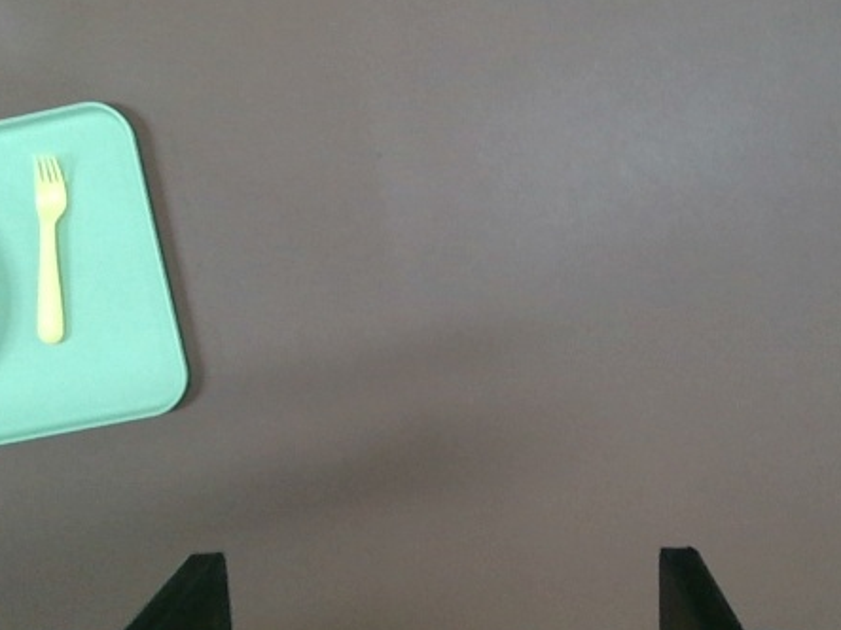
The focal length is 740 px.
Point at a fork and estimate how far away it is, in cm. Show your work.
Location: (48, 176)
Endpoints: (50, 155), (54, 343)
Span in the image = sqrt((54 - 50)^2 + (343 - 155)^2) = 188 px
Real span ≈ 15.8 cm
Depth = focal length * real span / span in the image = 740 * 15.8 / 188 = 62.2 cm
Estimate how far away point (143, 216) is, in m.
0.61
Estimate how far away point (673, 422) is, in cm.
61.1
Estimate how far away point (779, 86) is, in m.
0.58
